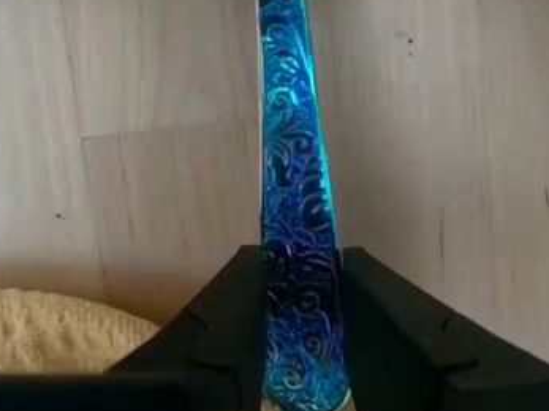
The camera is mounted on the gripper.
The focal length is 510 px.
How far are the tips of the gripper jaws from the blue patterned handle at 306,370? I need it in inches. Answer: 0.8
